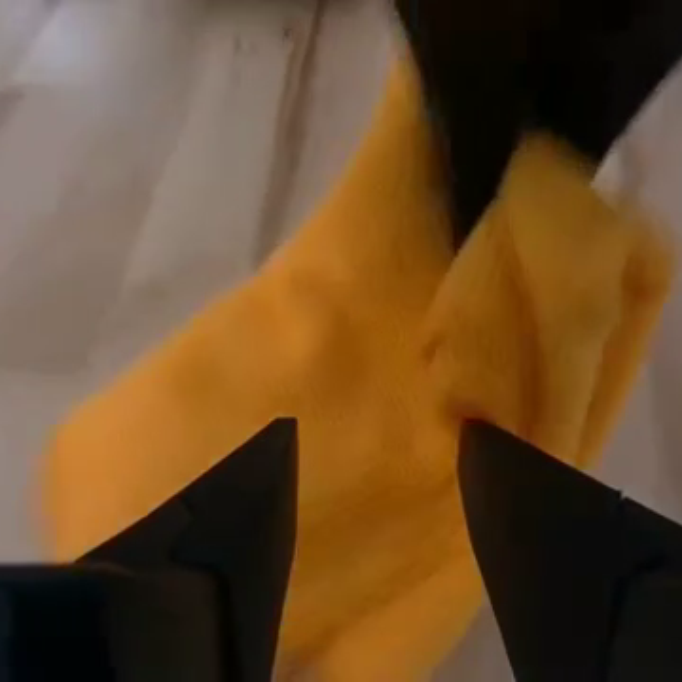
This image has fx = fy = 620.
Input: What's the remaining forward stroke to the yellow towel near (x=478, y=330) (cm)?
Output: 1.0 centimetres
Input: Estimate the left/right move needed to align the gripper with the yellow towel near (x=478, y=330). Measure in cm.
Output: right 1.6 centimetres
